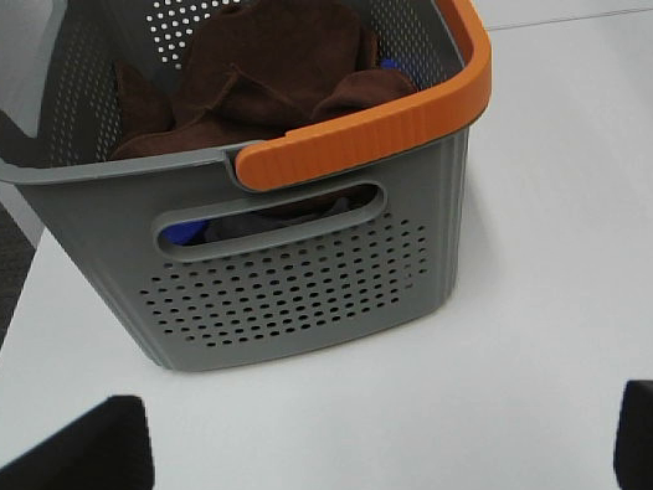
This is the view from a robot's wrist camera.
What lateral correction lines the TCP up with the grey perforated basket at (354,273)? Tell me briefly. From here, 1.1 cm to the left.
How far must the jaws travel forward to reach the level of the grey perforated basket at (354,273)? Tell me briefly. Approx. 24.9 cm.
